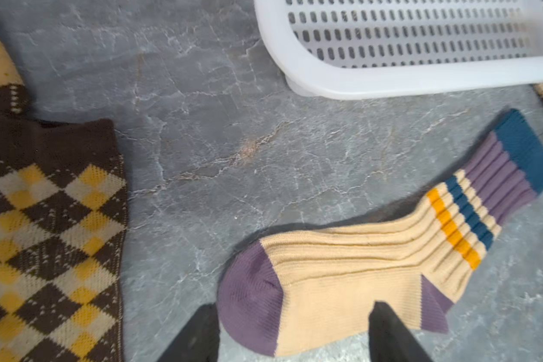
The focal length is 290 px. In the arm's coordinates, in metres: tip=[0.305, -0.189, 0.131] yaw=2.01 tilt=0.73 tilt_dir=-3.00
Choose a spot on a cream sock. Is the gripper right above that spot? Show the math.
Cream sock: at (354, 273)
Going straight down, the gripper lands at: (246, 272)
Gap right in the picture ≈ 0.082 m
Gap up in the picture ≈ -0.004 m
Picture right, in the arm's axes = (cos(yaw), sin(yaw)) = (cos(2.01), sin(2.01)) = (-0.425, 0.905)
Picture up, in the arm's axes = (-sin(yaw), cos(yaw)) = (-0.905, -0.425)
Move = gap right * picture right + gap up * picture up = 0.082 * (-0.425, 0.905) + (-0.004) * (-0.905, -0.425) = (-0.031, 0.076) m
New position = tip + move = (0.305, -0.189) + (-0.031, 0.076) = (0.274, -0.113) m
Length of the move = sqrt((-0.031)^2 + 0.076^2) = 0.082 m
Lined up (within 0.02 m)? 0.082 >= 0.02, so no
